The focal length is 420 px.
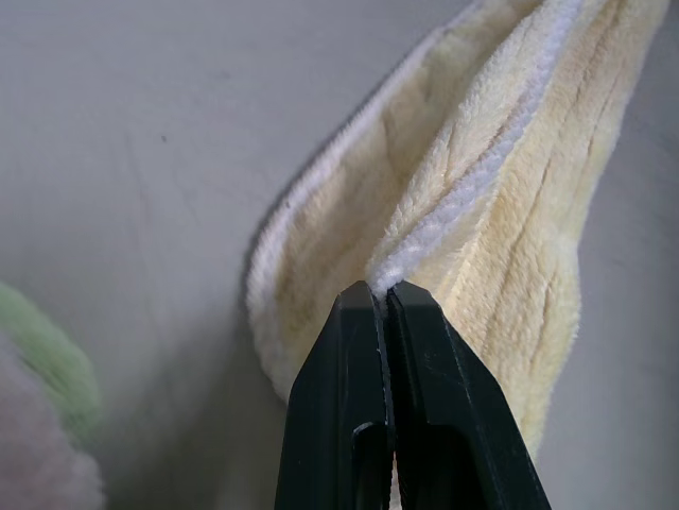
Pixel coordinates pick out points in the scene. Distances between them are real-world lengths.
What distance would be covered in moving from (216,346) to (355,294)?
6.5 cm

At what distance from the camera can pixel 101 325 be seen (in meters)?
0.127

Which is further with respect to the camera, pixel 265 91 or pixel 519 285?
pixel 265 91

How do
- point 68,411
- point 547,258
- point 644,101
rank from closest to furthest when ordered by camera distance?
point 68,411 → point 547,258 → point 644,101

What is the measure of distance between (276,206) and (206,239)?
28 mm

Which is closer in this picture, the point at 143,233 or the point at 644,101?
the point at 143,233

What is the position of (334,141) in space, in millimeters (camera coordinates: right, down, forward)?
(-3, -48, 174)

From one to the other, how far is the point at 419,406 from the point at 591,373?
111mm

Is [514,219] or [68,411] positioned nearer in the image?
[68,411]

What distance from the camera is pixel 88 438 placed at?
0.112m

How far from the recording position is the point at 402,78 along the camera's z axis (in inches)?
7.58

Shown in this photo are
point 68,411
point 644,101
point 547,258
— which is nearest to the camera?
point 68,411

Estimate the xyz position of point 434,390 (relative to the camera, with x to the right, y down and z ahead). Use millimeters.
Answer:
(14, 20, 63)

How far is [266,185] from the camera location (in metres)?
0.160

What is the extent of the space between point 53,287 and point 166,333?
39 millimetres

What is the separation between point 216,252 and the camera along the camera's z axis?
144 millimetres

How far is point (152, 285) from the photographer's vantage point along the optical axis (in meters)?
0.135

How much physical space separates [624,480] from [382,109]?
160mm

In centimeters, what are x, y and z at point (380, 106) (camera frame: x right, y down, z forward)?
(1.7, -6.6, 18.2)

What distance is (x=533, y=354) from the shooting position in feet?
0.433

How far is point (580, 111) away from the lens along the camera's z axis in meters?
0.189

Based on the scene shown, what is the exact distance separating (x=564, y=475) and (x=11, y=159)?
0.213 metres

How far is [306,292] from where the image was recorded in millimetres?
138
